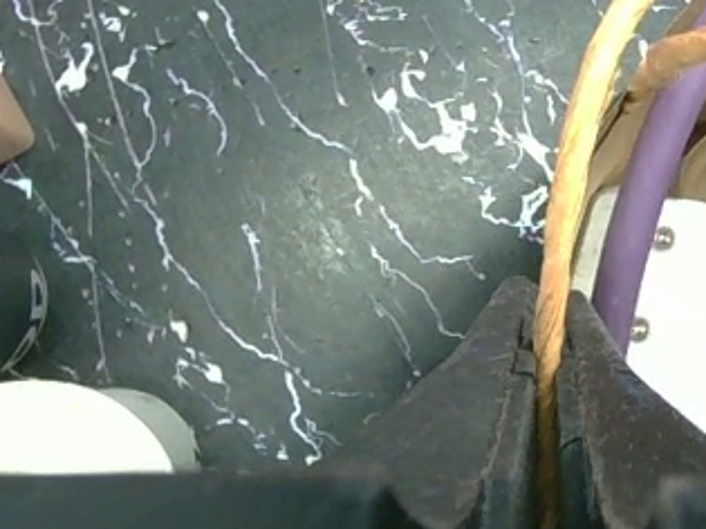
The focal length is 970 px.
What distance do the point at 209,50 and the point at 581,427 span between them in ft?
1.152

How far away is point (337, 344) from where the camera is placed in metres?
0.409

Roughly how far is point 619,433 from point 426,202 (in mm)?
327

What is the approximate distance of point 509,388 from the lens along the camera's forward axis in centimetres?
10.0

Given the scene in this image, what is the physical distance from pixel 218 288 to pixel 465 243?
0.101 m

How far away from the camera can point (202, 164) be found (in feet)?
1.354

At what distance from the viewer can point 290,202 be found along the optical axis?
1.350ft

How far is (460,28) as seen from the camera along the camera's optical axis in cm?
41.2

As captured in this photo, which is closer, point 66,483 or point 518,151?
point 66,483

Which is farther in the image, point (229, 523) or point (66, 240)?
point (66, 240)

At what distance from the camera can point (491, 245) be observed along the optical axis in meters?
0.409

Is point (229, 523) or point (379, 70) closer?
point (229, 523)

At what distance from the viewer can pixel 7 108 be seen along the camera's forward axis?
1.300ft

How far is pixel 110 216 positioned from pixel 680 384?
277mm

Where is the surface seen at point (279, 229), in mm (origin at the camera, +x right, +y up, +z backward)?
(-28, 15, -411)

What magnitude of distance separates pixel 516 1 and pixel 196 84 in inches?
5.46

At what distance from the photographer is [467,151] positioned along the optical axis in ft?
1.346

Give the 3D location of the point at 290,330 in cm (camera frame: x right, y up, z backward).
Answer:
(-2.3, -2.6, -41.0)

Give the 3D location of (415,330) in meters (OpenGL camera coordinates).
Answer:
(0.027, -0.027, -0.409)

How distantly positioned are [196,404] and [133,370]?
28mm

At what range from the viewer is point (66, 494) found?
3.6 cm
